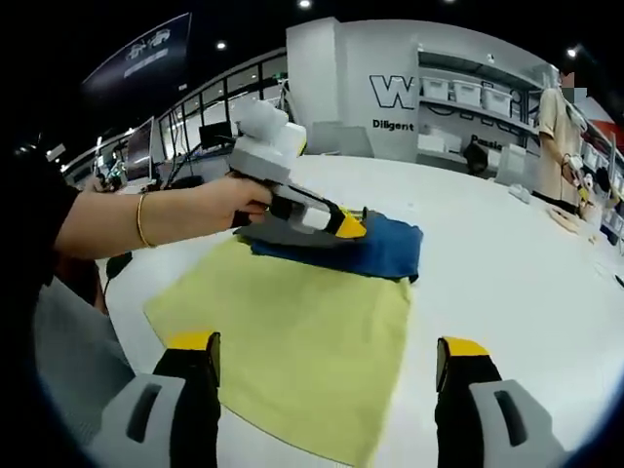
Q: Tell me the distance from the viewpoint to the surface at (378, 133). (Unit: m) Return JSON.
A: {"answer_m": 2.284}
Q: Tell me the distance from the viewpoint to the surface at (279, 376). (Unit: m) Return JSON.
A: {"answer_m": 0.171}
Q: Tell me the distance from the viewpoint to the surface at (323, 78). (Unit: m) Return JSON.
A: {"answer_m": 1.891}
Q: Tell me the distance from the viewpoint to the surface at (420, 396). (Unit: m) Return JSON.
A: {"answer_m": 0.140}
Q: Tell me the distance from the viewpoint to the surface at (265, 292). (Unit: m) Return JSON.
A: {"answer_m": 0.269}
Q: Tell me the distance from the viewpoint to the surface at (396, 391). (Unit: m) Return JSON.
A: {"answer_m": 0.150}
